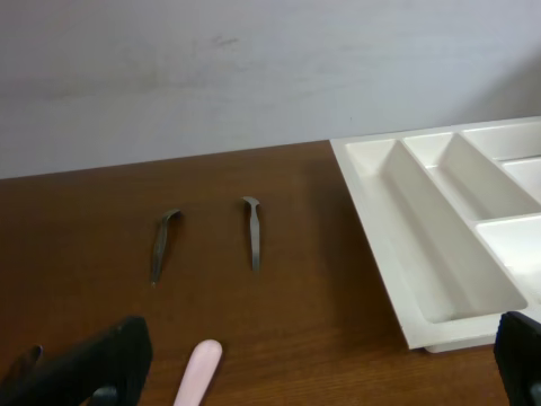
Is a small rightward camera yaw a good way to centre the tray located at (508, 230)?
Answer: yes
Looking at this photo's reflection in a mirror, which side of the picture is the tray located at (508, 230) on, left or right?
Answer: left
